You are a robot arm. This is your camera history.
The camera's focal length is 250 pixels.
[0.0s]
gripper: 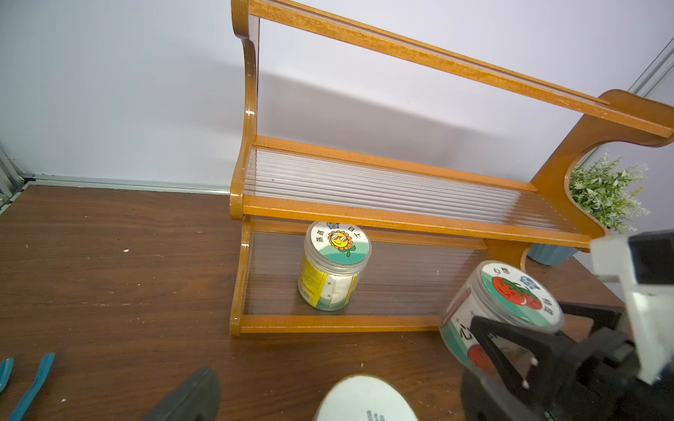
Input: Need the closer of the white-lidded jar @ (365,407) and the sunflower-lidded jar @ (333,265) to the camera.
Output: It looks like the white-lidded jar is nearer.
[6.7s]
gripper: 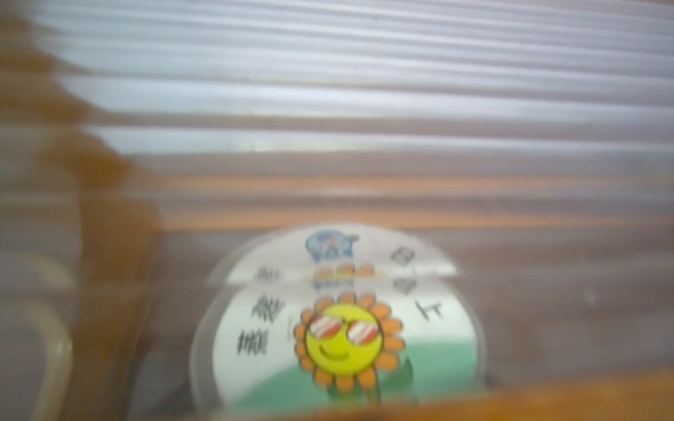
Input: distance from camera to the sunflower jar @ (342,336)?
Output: About 0.096 meters from the camera.
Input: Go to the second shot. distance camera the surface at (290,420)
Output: Estimated at 0.073 meters.
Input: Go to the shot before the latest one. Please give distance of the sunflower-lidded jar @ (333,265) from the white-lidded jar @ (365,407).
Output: Just about 0.133 meters.
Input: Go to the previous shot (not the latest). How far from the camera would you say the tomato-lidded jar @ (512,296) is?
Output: Close to 0.251 meters.
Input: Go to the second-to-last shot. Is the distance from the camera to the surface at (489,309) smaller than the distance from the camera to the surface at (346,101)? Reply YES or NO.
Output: YES
